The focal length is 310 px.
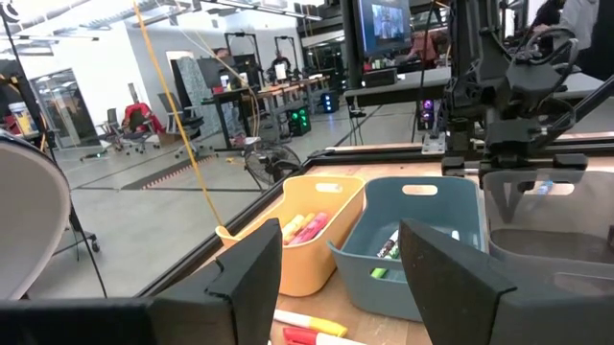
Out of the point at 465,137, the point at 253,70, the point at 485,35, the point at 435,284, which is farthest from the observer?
the point at 253,70

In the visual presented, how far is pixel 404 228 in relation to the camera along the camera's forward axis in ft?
0.33

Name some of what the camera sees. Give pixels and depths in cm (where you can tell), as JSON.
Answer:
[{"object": "light orange bin", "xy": [307, 239]}, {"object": "grey bin", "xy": [551, 243], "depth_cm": 37.1}, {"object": "teal bin", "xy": [432, 211], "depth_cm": 45.6}]

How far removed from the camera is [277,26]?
15.940 ft

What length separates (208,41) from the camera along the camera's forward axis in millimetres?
4626

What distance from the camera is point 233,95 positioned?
3.66 metres

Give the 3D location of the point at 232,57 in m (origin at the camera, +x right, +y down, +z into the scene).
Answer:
(-0.996, -1.524, 4.007)

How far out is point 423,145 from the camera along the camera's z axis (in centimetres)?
75.1

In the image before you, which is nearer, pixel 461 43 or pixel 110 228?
pixel 461 43

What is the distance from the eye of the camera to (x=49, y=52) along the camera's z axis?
14.160 ft

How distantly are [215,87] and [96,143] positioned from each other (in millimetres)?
2305

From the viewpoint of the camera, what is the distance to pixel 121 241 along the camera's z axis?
2.28 meters

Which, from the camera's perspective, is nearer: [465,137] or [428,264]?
[428,264]

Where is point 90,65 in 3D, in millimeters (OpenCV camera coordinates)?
(-3195, -1606, 4483)

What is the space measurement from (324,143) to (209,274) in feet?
11.33

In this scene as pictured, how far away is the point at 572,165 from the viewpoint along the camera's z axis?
0.42 metres

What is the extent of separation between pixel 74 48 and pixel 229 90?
2.61 m

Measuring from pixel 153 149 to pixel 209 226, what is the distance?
9.891 ft
